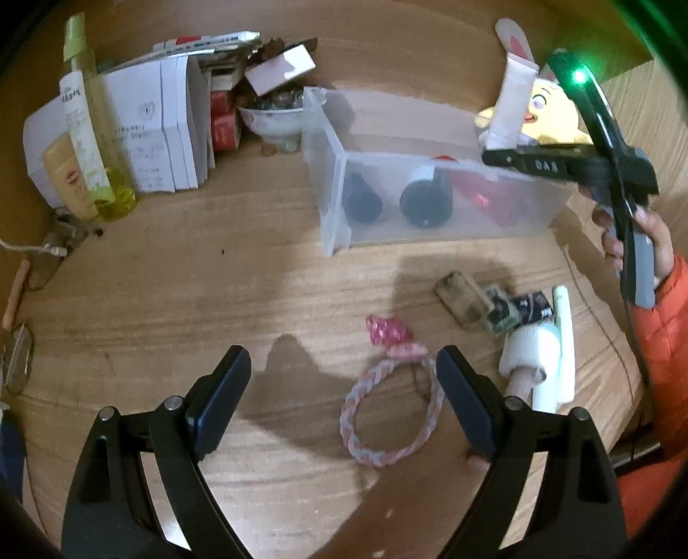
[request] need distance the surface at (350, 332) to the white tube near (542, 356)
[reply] 11.6 centimeters
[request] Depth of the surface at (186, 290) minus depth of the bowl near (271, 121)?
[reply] -8.2 centimeters
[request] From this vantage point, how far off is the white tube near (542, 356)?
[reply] 11.3 centimeters
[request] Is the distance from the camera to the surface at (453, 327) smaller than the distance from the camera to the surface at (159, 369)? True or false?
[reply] false
